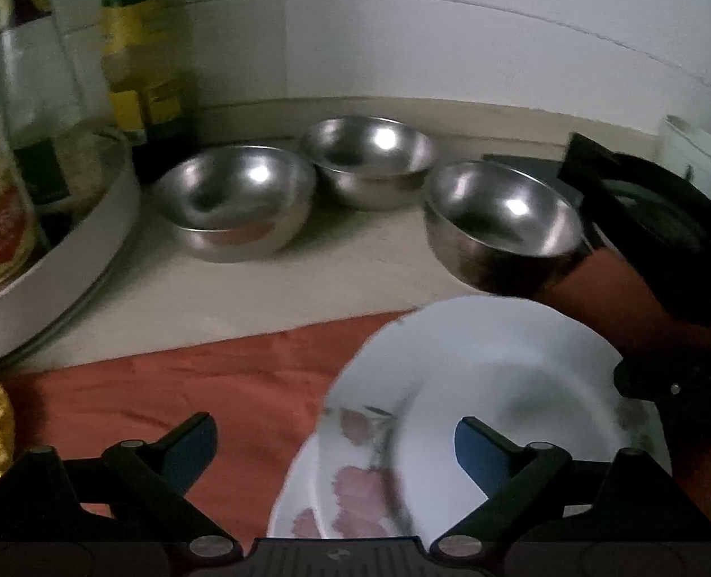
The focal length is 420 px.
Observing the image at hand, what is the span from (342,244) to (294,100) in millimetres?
213

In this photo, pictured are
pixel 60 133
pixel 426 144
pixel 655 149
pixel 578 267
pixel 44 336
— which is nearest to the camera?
pixel 60 133

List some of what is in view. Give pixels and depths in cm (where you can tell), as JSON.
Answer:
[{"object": "white wall tiles", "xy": [452, 38], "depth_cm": 40.3}, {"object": "steel bowls", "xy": [232, 196], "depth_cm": 30.6}, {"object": "white plate", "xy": [481, 393]}]

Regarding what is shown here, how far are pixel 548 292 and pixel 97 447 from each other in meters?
0.306

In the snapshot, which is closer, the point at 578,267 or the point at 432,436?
the point at 432,436

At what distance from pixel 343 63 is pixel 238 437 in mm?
386

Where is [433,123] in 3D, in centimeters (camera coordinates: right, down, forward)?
(9.1, -19.3, 46.0)

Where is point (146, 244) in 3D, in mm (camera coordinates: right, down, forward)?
(-166, -38, 307)

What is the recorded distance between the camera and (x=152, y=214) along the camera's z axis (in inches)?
13.18

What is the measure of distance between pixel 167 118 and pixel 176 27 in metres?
0.109

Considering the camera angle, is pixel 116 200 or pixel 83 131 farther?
pixel 116 200

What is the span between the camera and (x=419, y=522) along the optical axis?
129 millimetres

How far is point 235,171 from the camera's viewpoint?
1.014 ft

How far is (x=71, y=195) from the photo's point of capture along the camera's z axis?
232 millimetres

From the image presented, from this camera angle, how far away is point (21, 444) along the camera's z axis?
17.7 cm

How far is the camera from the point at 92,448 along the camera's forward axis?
7.28 inches

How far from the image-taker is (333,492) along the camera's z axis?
5.34 inches

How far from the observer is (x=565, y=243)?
0.858 feet
